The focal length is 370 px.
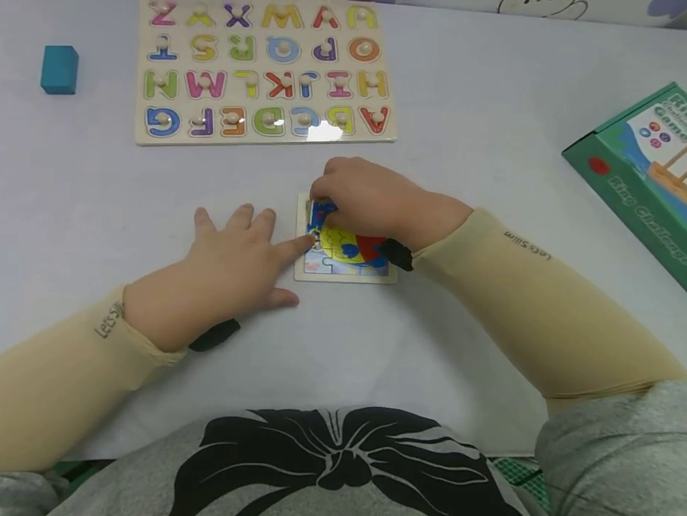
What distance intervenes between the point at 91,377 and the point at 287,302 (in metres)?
0.168

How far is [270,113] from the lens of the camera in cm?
42.7

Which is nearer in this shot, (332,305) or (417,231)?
(417,231)

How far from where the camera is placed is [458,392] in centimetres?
38.8

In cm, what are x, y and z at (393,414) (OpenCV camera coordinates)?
(3.9, 13.7, 29.7)

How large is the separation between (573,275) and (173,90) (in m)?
0.453

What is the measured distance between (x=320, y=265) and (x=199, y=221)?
0.132 metres

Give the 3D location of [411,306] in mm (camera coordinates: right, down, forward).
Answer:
(72, 57, 402)

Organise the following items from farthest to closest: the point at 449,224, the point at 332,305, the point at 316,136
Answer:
the point at 316,136
the point at 332,305
the point at 449,224

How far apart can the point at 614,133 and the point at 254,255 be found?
0.426 metres

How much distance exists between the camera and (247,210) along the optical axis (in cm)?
37.2

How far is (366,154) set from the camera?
0.448 meters

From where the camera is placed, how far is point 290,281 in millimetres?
388

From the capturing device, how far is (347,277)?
0.398 m

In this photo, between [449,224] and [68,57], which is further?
[68,57]

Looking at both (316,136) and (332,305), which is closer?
(332,305)

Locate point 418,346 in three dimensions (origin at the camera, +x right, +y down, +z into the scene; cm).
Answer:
(7.7, 10.1, 39.1)

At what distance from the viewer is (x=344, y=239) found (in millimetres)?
407

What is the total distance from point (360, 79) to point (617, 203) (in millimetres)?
347

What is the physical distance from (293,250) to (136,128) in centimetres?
24.6

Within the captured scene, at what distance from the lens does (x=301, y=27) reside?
0.467m

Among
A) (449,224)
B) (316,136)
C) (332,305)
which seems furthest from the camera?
(316,136)

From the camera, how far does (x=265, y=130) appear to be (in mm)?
423
